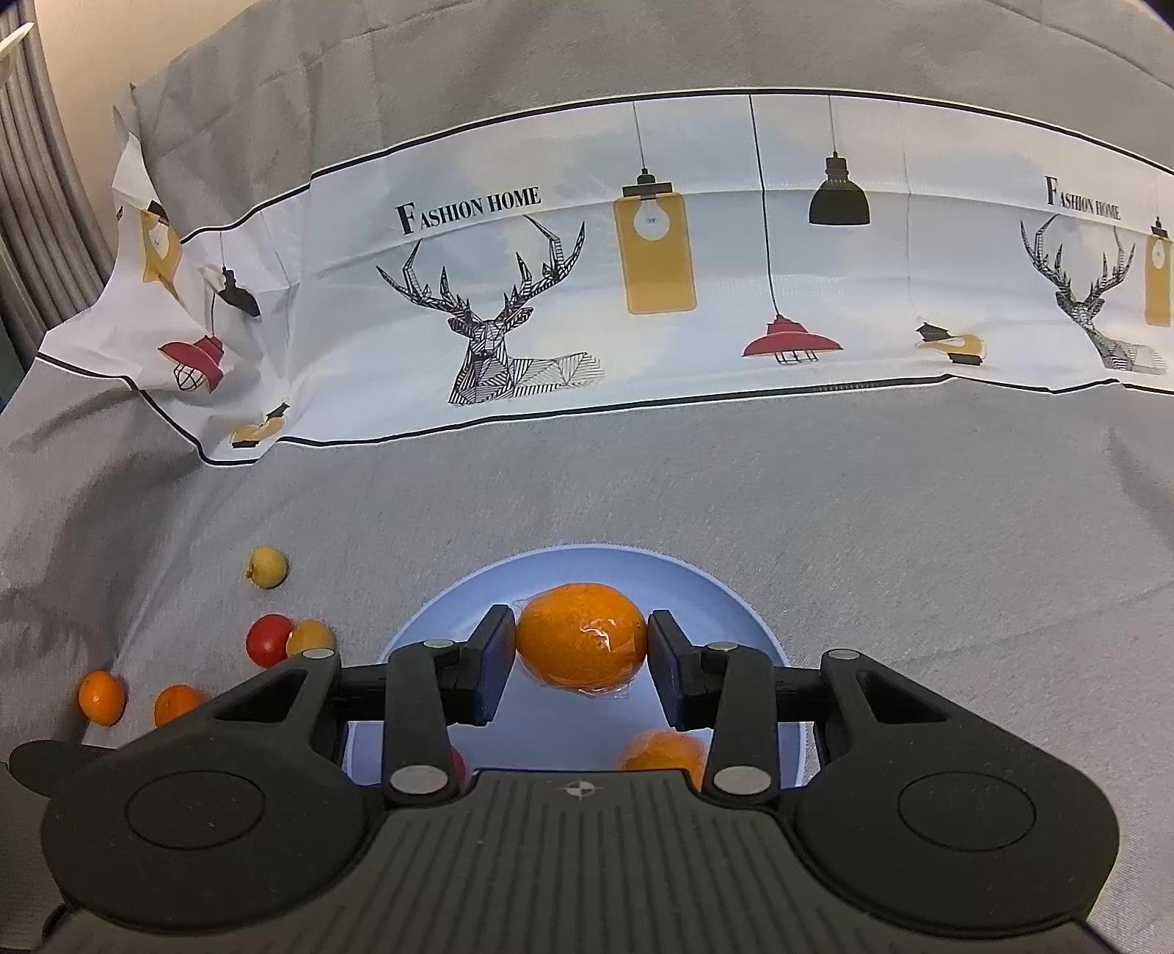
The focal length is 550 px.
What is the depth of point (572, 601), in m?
0.137
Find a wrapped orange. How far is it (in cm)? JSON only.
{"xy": [582, 643], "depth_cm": 13.1}
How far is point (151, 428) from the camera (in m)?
0.353
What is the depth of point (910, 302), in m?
0.415
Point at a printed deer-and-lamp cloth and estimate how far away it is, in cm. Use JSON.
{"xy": [661, 257], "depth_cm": 44.4}
